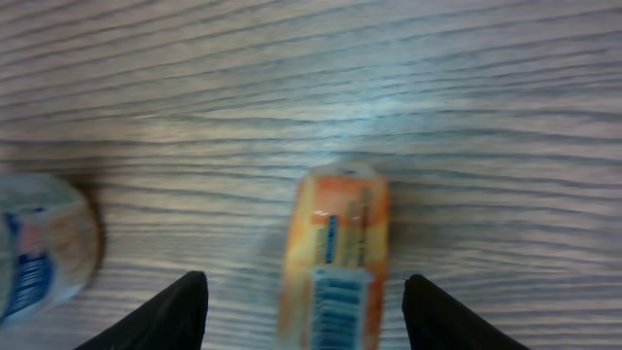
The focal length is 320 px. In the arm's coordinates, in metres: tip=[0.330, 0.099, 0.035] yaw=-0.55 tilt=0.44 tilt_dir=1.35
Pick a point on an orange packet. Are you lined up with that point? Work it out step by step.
Orange packet: at (335, 253)
Going straight down, the gripper lands at: (307, 289)
Offset right in the image ≈ 0.010 m
Offset up in the image ≈ 0.014 m
Image right, in the arm's axes = (cos(yaw), sin(yaw)) = (cos(-0.55), sin(-0.55)) = (0.853, -0.523)
Image up, in the arm's axes = (-sin(yaw), cos(yaw)) = (0.523, 0.853)
Move = offset right × image right + offset up × image up = 0.010 × (0.853, -0.523) + 0.014 × (0.523, 0.853) = (0.016, 0.007) m
New position = tip + move = (0.330, 0.099) + (0.016, 0.007) = (0.346, 0.106) m
Distance to move = √(0.016² + 0.007²) = 0.017 m
Lined up (within 0.02 m)? 0.017 < 0.02, so yes
